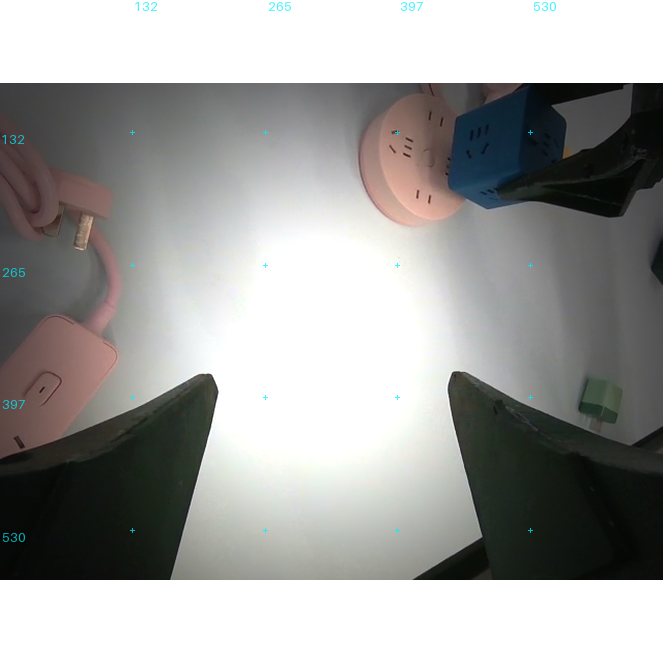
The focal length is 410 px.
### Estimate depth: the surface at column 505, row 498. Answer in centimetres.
Depth: 10.1 cm.

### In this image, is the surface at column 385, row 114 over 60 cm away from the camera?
No

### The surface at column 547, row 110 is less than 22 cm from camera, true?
No

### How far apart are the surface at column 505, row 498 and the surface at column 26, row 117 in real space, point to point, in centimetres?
It comes to 29.9 cm.

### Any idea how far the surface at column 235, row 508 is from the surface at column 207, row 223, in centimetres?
Just about 20.5 cm.

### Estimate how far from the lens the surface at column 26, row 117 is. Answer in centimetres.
It's 22.6 cm away.

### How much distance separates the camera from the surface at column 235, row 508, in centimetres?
It's about 29.5 cm away.

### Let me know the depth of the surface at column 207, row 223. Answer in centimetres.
Roughly 27.5 cm from the viewpoint.

